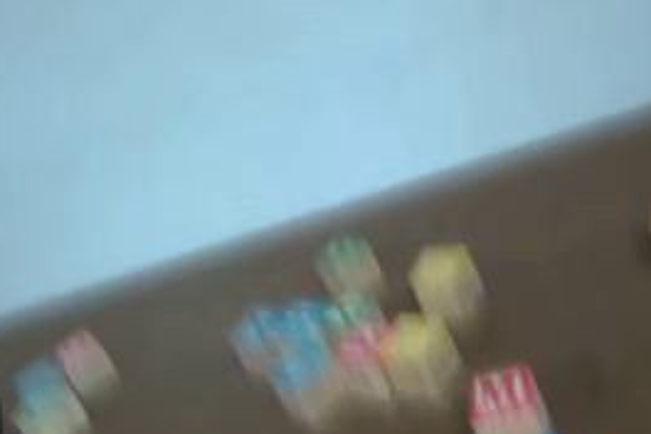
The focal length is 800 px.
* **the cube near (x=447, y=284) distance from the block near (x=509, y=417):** 126 mm.
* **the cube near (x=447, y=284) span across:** 38 mm.
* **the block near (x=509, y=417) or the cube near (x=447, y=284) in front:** The block.
